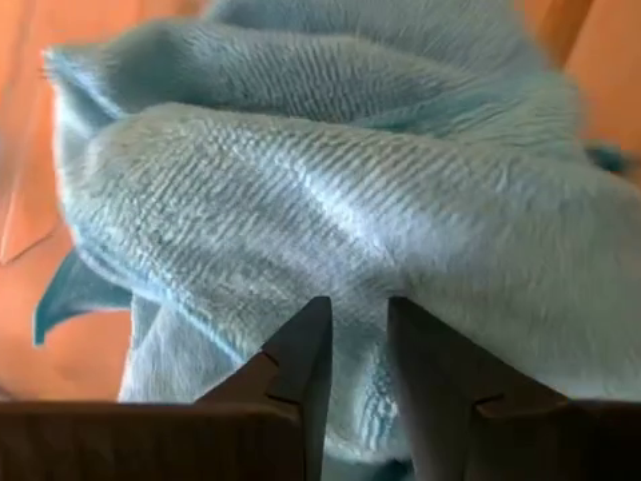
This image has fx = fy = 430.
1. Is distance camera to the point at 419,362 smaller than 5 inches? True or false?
true
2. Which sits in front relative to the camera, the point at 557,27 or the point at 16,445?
the point at 16,445
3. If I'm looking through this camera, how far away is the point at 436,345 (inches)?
3.0 inches
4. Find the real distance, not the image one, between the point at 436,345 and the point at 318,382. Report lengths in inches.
0.9 inches
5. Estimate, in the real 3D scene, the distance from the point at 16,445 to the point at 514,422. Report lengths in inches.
1.9 inches
